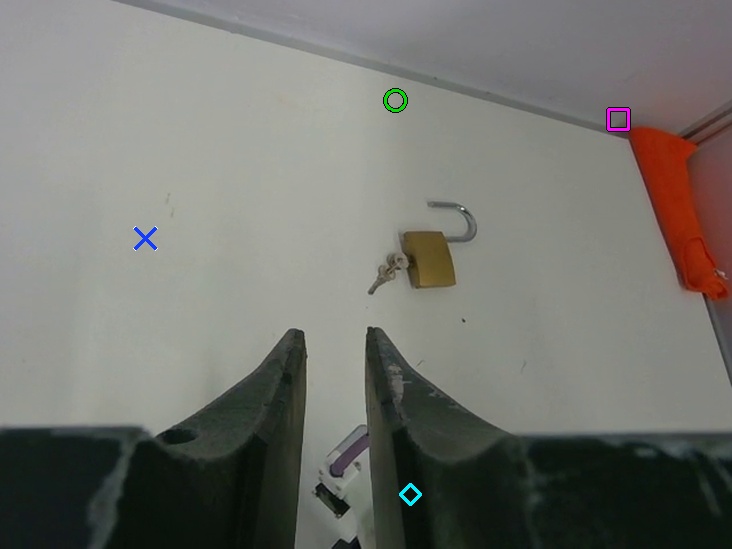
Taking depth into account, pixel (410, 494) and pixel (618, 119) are 0.932 m apart.
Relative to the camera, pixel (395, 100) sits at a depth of 0.661 m.
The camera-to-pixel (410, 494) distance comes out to 0.061 m.
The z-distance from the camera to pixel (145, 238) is 0.459 m.
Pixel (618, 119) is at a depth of 0.844 m.
